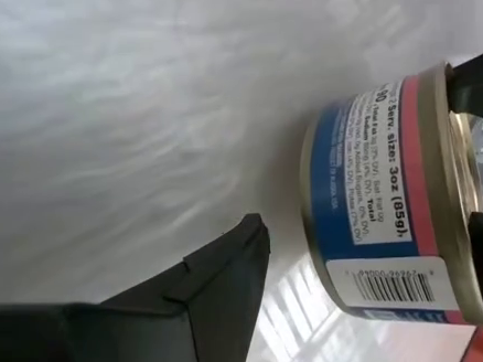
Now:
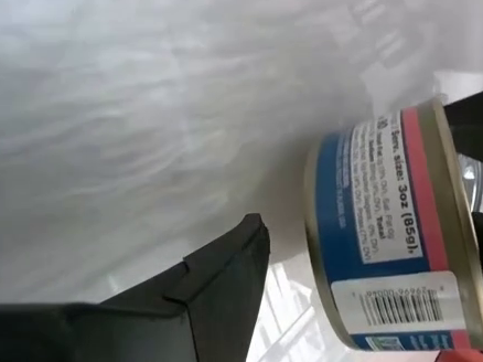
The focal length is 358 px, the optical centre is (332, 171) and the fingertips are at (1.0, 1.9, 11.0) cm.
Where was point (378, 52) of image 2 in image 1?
[380, 29]
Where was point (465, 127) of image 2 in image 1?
[482, 86]
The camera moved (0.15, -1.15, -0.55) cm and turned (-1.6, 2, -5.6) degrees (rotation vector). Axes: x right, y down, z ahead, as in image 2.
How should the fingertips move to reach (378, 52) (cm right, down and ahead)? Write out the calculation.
Match in image 1: (380, 29)
Lens distortion: small
Without the rotation = (380, 29) rotated by (1.6, -2, 5.6) degrees = (382, 23)
Disparity in y = 23 − 52 = -29 px
Pixels from centre = 23 − 171 = -148 px
Depth = (focal length × move down − pixels from centre × move ahead) / disparity = (358 × (-1.15) − (-148) × (-0.55)) / (-29) = (-411.7 − 81.4) / (-29) = -493.1 / (-29) = 17.0 cm
Right of the camera = (x − centre x) × depth / focal length = (378 − 332) × 17.0 / 358 = 2.2 cm
Down from the camera = (y − centre y) × depth / focal length = (52 − 171) × 17.0 / 358 = -5.7 cm
Offset = (right, down, depth) − fingertips = (2.2, -5.7, 17.0) − (1.0, 1.9, 11.0) = (1.2, -7.6, 6.0) cm
Would the fingertips close on that exact spot? no
